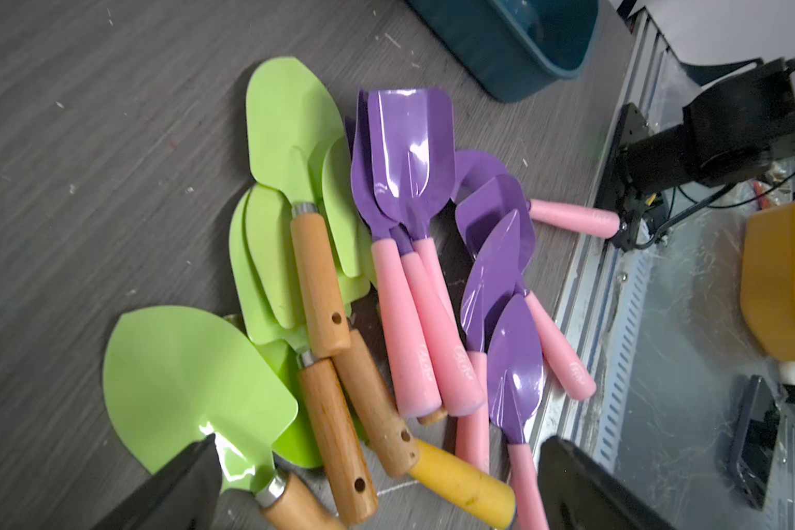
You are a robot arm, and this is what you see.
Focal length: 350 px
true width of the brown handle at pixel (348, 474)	2 centimeters
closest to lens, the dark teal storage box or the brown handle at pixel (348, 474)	the brown handle
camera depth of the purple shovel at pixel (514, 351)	29 centimeters
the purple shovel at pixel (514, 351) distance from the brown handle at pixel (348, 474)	17 centimeters
